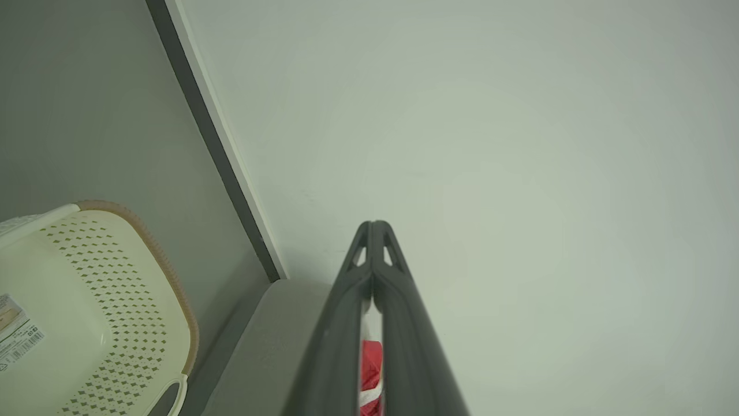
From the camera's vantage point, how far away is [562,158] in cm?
57.5

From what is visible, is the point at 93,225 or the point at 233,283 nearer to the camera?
the point at 93,225

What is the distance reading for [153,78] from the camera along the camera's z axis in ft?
1.682

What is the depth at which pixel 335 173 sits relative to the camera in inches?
25.24

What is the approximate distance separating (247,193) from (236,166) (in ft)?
0.235

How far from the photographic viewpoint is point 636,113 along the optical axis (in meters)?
0.508

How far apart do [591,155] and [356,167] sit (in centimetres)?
48.7

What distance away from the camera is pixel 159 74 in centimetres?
52.5

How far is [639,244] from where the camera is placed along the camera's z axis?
0.593 metres

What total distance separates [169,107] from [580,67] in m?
0.791

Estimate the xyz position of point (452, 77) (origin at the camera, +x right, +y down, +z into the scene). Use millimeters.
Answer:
(152, -270, 517)

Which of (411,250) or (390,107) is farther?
(411,250)

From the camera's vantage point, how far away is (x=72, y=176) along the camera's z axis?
385mm

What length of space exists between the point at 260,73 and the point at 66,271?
44.8 cm

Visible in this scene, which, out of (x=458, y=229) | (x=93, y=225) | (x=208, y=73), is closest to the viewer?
(x=93, y=225)

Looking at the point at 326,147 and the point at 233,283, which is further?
the point at 233,283

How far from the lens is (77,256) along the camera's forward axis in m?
0.345

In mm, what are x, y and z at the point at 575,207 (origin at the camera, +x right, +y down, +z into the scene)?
(441, -30, 592)

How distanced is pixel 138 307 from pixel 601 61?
33.93 inches

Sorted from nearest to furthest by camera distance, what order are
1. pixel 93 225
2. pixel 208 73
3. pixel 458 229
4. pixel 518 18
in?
1. pixel 93 225
2. pixel 518 18
3. pixel 208 73
4. pixel 458 229

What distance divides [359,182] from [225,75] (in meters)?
0.348

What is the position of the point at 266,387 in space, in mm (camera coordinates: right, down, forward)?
(-197, 314, 516)

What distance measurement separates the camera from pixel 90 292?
37.6 cm
